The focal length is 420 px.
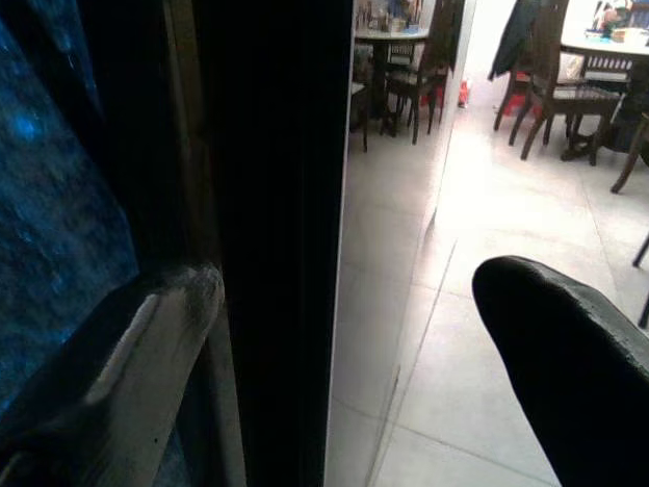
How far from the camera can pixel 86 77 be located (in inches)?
4.52

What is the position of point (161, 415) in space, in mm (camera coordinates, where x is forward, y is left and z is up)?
(72, 28, -30)

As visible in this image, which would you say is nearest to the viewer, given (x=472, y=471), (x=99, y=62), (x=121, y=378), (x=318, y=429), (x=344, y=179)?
(x=121, y=378)

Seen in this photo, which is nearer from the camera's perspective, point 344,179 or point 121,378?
point 121,378

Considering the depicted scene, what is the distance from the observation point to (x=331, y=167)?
14.0 cm

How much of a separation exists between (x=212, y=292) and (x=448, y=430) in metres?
0.928

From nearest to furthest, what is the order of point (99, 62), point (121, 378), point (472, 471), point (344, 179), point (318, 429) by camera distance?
point (121, 378) → point (99, 62) → point (344, 179) → point (318, 429) → point (472, 471)

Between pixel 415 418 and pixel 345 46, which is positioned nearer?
pixel 345 46

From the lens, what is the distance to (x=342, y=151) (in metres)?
0.136

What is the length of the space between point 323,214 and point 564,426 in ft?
0.319

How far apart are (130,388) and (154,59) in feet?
0.282

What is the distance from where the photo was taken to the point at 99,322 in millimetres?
68

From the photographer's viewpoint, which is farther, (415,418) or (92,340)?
(415,418)

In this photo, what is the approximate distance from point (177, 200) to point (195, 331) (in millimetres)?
56

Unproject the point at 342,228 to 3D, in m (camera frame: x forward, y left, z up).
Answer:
(0.156, -0.007, 0.006)

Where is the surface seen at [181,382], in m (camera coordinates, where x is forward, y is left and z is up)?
(0.082, 0.028, -0.027)

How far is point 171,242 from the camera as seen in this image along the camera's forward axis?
0.454ft

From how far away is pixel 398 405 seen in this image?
929 mm

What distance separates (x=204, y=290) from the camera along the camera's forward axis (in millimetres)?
94

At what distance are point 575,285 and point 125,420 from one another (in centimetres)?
8.0

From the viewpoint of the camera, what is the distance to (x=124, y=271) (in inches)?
5.77

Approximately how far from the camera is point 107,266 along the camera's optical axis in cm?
14.4

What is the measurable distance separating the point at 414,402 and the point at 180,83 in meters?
0.940
